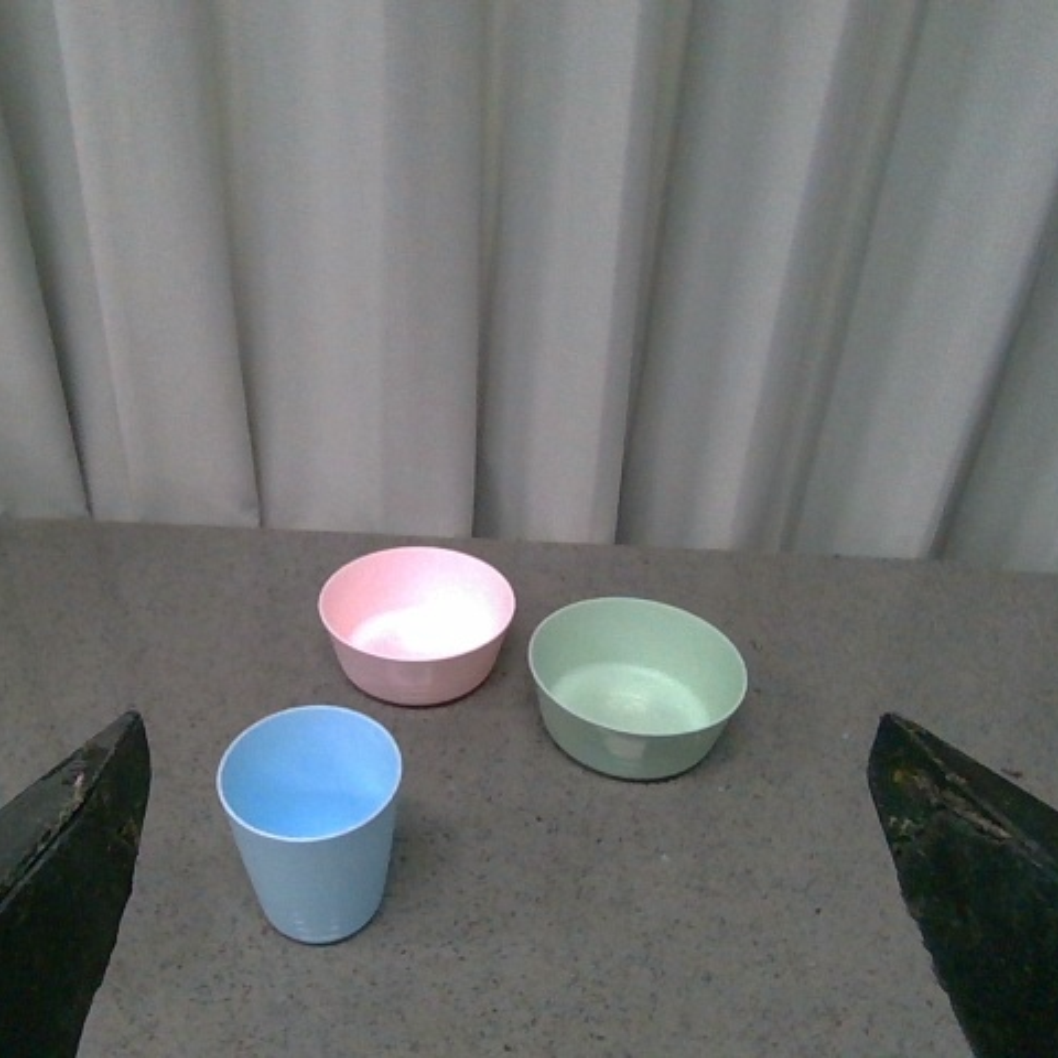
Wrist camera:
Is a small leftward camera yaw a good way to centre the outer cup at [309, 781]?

Yes

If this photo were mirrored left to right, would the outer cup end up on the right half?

Yes

